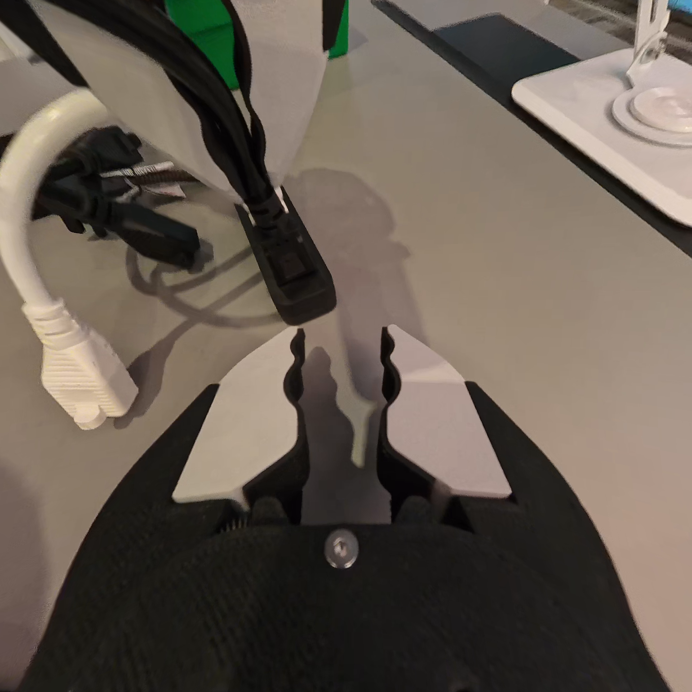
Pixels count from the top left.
depth from camera for the surface at (639, 302)
Round it.

About 18 cm from the camera.

If I'm looking through this camera, how far away is the surface at (524, 213)? Round it.

Approximately 21 cm.

Range to the surface at (469, 38)? Round it.

Roughly 35 cm.

The surface at (196, 485): less than 5 cm from camera?

No.

What's the depth of the surface at (320, 334) in this frame? Round it.

The camera is 18 cm from the surface at (320, 334).

Can you estimate how far the surface at (469, 38) is from the surface at (320, 334)? Round it.

About 43 cm apart.

